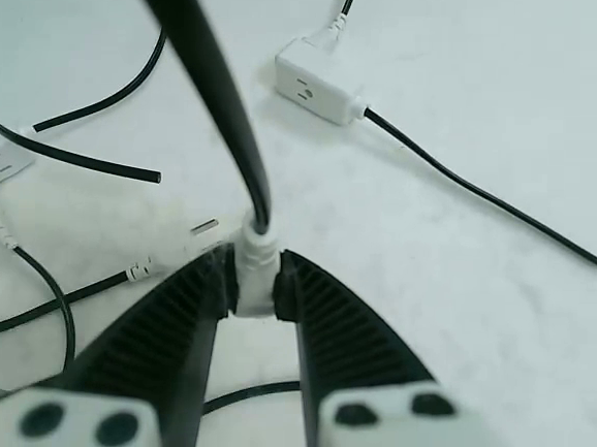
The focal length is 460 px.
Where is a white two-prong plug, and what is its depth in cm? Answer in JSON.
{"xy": [257, 246], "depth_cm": 11.9}
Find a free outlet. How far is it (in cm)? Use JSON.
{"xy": [317, 91], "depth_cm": 24.6}
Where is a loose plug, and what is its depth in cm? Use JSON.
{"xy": [171, 249], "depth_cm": 24.2}
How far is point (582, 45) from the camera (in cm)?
26.3
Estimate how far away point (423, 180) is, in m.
0.241
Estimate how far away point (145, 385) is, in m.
0.083
